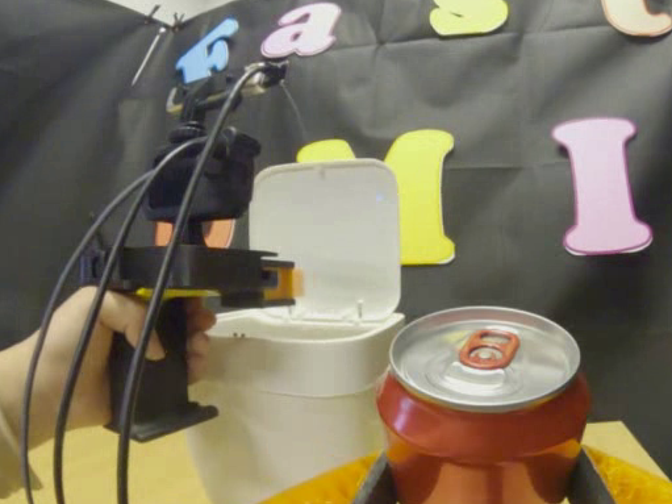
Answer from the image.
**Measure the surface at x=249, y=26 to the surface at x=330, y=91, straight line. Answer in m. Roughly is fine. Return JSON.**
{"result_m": 0.48}

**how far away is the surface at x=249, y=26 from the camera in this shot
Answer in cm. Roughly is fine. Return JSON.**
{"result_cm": 113}

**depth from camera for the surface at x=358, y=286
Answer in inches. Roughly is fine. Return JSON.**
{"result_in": 19}

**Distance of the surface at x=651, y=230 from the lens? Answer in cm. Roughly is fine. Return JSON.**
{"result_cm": 59}

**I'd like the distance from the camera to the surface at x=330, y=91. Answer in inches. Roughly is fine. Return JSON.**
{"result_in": 38}

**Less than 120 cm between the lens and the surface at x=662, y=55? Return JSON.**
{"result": true}

